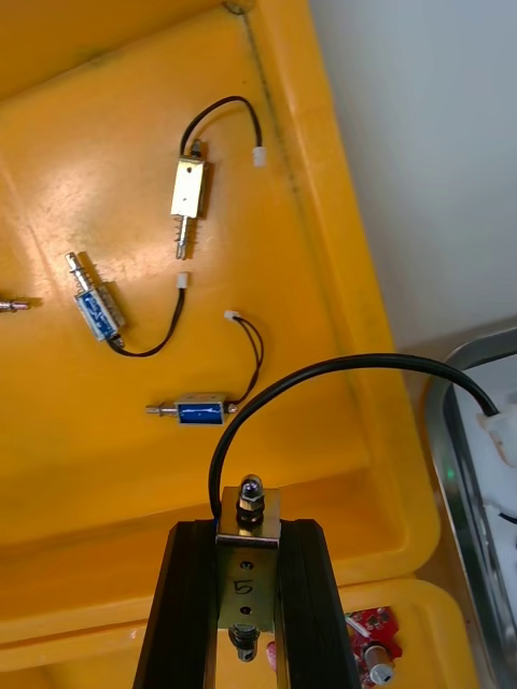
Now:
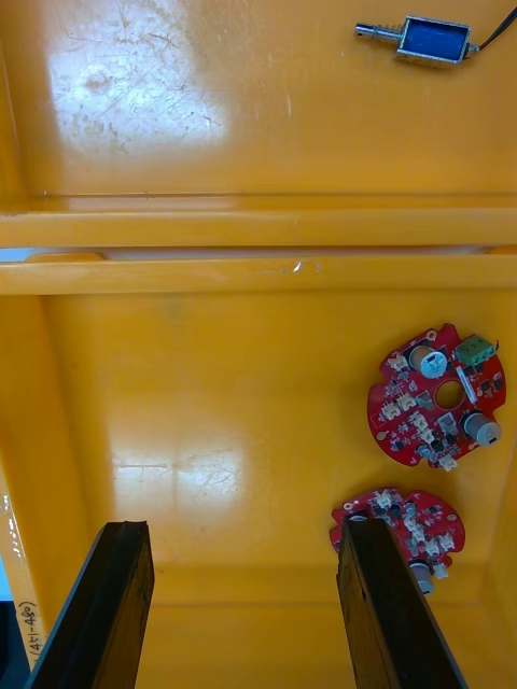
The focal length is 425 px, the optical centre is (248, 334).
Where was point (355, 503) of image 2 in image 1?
out of view
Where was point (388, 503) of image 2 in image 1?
out of view
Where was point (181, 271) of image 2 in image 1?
[54, 650]
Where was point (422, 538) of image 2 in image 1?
out of view
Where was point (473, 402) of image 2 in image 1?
[366, 636]
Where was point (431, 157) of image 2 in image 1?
[245, 469]
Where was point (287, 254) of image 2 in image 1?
[121, 625]
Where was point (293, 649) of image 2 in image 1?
out of view
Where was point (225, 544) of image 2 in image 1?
out of view
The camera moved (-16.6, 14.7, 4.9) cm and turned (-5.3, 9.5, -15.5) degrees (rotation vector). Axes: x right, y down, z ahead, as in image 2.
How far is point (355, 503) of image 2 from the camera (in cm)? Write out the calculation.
Match in image 1: out of view, so can't triangulate
Depth by eye ≈ 29.4 cm
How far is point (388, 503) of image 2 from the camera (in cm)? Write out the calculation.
Match in image 1: out of view, so can't triangulate
Depth by eye ≈ 28.2 cm
